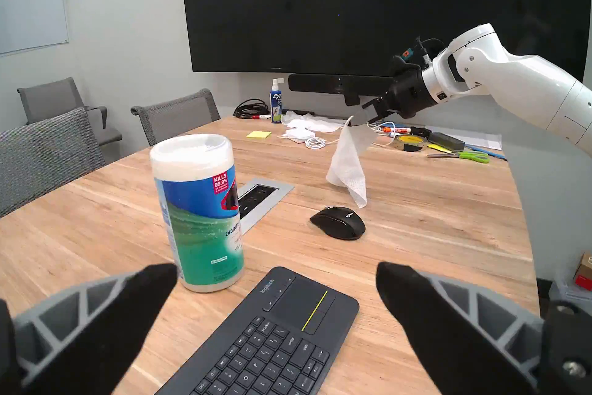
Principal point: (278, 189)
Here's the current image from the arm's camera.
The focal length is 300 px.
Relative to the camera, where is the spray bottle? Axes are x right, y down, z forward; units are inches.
(-0.8, -16.3, 49.9)

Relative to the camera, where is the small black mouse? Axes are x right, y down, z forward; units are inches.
(4.3, 2.5, 21.1)

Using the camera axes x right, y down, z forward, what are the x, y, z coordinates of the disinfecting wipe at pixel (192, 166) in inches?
(-4.0, -1.0, 13.6)

